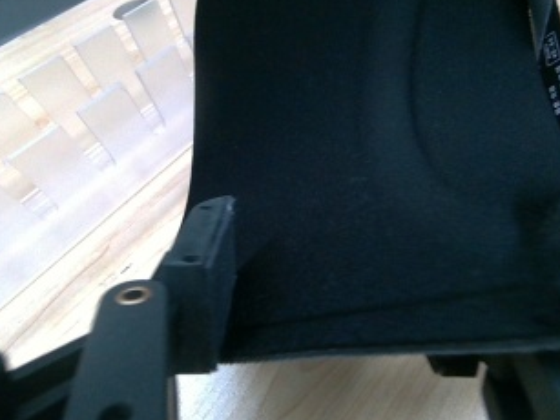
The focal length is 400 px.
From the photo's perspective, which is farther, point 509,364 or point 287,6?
point 287,6

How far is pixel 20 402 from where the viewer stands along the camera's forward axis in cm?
6.3

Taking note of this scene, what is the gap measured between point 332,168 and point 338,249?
2.16 inches

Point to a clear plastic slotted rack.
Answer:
(24, 170)

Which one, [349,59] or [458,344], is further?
[349,59]

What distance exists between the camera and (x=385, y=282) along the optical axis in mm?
92

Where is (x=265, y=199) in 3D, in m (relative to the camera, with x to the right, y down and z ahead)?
(-0.006, -0.004, 0.168)

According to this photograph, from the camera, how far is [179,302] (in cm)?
7.8

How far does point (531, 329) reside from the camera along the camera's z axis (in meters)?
0.065

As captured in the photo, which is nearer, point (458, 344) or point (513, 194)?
point (458, 344)

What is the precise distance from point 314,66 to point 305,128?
0.034 m

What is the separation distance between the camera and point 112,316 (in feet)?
0.220

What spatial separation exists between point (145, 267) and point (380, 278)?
7.73 inches

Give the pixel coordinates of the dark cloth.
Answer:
(380, 152)

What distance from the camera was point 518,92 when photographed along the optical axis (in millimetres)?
160

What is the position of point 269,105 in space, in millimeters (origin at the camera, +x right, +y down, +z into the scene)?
(-5, -51, 194)

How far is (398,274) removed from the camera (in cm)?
9.2

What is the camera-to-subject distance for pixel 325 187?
0.152 metres
